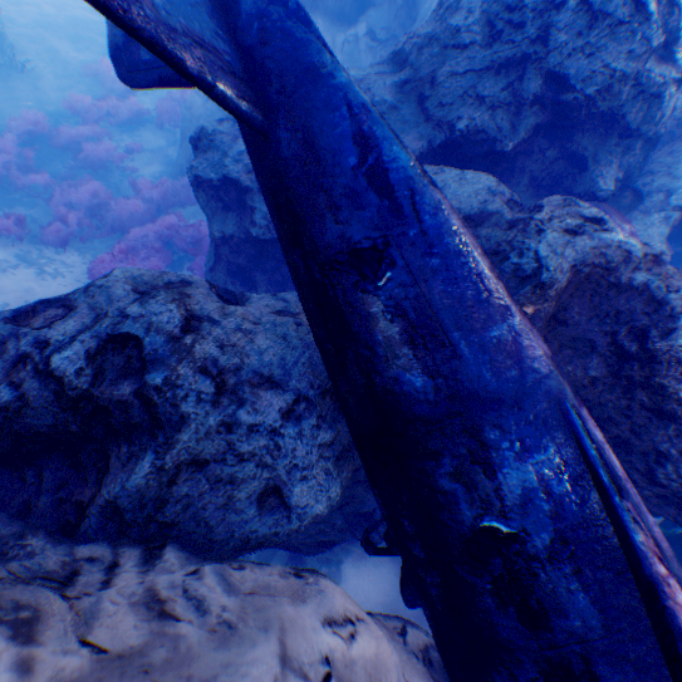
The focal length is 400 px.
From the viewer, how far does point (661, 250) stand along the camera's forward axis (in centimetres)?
347

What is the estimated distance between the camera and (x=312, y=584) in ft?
8.08

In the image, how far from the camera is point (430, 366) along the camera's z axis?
2.55 m

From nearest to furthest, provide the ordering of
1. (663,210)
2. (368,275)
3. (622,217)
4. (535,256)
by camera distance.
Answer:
(368,275) → (535,256) → (622,217) → (663,210)

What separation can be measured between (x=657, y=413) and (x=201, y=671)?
355 centimetres

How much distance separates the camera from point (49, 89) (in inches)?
548

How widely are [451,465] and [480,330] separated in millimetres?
835

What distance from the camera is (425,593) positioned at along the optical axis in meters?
2.79

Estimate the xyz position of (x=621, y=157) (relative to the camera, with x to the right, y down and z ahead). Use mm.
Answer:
(3914, -2585, 5822)

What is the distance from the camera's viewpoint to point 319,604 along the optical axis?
223 centimetres

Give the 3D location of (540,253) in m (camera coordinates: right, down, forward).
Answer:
(1.59, -0.71, 3.31)

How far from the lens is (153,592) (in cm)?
206

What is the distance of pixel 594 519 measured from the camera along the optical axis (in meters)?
2.35

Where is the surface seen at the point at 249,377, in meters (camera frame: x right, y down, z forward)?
(-0.71, 0.28, 3.07)

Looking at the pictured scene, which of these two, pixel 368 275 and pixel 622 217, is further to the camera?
pixel 622 217

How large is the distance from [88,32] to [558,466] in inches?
936

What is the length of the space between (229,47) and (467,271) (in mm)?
2563

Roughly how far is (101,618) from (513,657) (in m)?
2.23

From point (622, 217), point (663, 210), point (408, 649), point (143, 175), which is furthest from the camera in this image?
point (143, 175)

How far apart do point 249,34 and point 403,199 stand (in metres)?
1.99

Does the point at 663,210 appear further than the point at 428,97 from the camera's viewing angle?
Yes

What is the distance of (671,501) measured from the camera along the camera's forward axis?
3.42 m

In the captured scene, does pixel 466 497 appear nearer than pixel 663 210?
Yes
